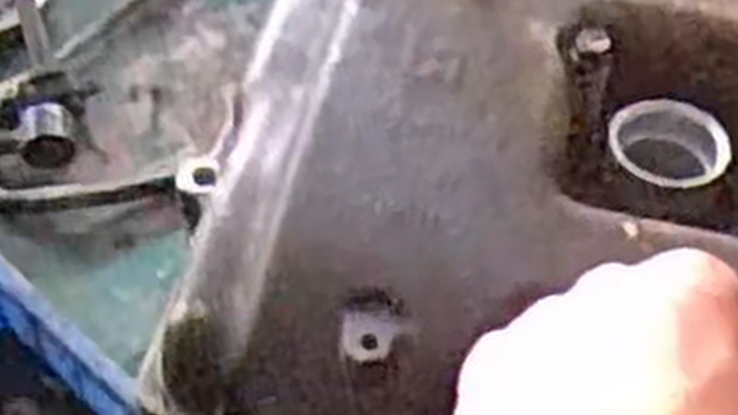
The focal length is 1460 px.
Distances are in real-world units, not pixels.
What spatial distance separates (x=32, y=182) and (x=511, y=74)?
29.79 inches

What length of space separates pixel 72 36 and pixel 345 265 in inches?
32.91

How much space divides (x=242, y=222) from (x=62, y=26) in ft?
2.663

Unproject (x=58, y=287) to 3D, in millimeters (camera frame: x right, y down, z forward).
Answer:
(-241, 62, 1120)

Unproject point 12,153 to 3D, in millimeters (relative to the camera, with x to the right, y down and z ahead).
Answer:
(-280, -43, 1140)

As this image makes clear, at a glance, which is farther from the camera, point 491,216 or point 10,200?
point 10,200

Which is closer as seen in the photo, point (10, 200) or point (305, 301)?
point (305, 301)

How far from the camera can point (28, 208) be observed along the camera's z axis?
1126 millimetres

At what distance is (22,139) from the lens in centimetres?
113.7

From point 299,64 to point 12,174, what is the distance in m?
0.704

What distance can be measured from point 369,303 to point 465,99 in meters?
0.073

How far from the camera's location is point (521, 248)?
0.412 metres

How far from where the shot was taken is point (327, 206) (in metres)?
0.419

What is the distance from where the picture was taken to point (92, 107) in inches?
45.94

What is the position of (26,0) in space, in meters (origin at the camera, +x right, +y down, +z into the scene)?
(-0.281, -0.170, 1.194)

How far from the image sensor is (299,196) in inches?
16.65

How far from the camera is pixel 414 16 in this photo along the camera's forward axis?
454mm

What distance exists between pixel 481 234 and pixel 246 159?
0.266 feet

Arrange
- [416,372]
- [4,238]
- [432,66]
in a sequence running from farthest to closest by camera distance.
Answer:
[4,238] → [432,66] → [416,372]

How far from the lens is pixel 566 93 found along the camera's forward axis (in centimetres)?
44.5

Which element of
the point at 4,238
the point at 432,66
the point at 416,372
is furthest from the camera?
the point at 4,238

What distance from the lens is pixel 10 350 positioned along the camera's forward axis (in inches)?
40.37
